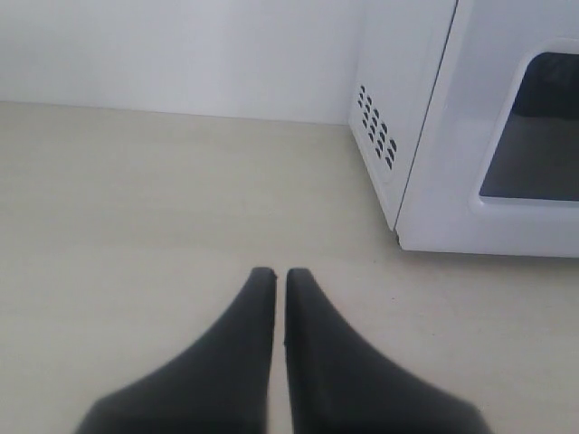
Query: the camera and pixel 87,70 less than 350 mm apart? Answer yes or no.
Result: No
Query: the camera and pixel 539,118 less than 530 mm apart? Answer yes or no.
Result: Yes
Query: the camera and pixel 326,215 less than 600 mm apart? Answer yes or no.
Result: Yes
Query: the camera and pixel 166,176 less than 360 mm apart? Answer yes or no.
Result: No
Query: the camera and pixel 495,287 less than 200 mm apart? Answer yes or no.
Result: No
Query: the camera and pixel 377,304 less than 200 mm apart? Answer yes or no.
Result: No
